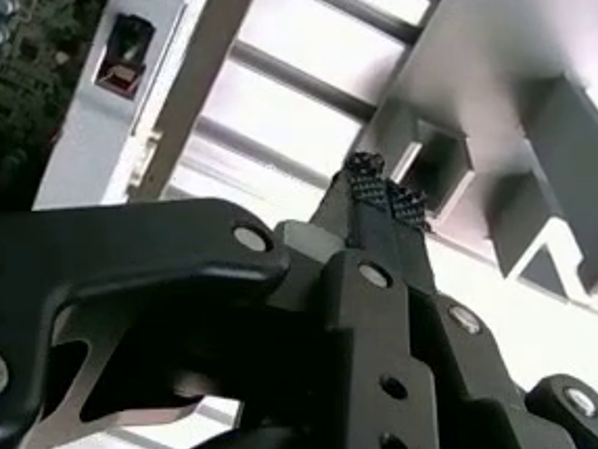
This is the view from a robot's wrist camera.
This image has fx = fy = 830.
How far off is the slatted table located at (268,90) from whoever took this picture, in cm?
37.6
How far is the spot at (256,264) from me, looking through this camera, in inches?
4.3
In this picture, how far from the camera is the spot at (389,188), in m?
0.165
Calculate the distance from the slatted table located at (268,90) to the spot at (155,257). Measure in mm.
283
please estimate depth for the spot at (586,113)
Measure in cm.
33.0
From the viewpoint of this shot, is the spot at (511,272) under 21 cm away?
no
